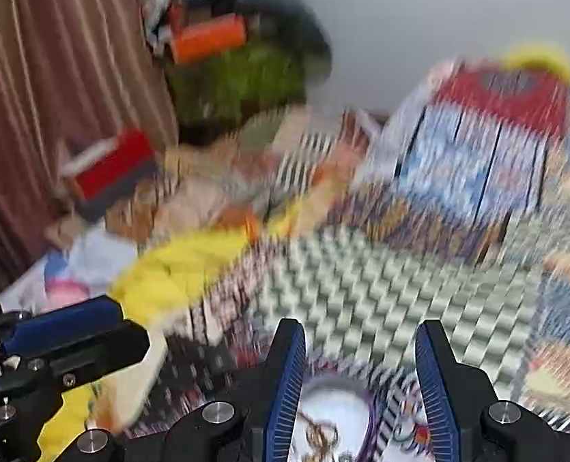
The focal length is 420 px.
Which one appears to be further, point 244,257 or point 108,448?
point 244,257

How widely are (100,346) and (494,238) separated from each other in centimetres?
46.3

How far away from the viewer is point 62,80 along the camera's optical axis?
154.4cm

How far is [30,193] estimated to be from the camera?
1.494 metres

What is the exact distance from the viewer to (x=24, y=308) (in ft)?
2.681

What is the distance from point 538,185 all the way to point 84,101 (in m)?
1.739

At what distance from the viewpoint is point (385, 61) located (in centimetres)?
155.6

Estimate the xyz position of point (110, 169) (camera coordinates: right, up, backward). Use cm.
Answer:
(-51.9, 17.7, -116.1)

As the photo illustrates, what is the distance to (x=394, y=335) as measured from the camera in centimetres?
32.1

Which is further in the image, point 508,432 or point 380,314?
point 380,314

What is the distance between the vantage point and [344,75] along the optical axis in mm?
1720

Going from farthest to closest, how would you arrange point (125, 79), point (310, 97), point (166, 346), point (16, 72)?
point (310, 97)
point (125, 79)
point (16, 72)
point (166, 346)

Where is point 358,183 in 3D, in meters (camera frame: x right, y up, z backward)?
(0.113, 0.074, -0.647)

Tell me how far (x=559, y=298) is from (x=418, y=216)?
0.814 feet

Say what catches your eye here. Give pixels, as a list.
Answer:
- reddish chain (316,444)

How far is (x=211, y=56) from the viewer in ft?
4.861

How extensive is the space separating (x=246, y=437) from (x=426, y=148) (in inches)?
23.07

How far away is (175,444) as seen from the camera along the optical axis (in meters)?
0.071
